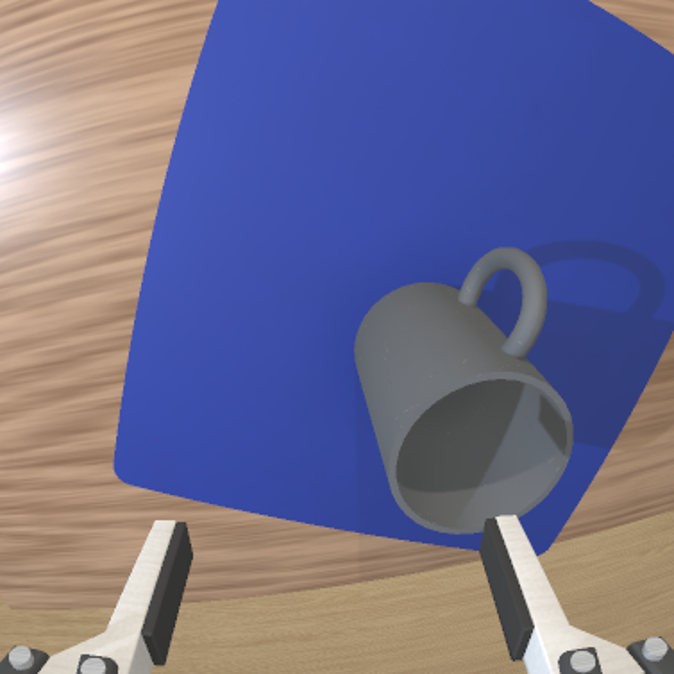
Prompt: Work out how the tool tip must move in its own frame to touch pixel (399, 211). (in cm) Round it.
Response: right by 3, up by 4, forward by 18

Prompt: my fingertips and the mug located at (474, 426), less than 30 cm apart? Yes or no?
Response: yes

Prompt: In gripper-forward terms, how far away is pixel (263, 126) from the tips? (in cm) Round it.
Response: 18

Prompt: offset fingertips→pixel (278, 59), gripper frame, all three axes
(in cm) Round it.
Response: left by 3, up by 12, forward by 18

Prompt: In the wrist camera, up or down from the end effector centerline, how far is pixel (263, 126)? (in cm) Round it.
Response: up by 9

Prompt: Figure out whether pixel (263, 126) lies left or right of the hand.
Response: left

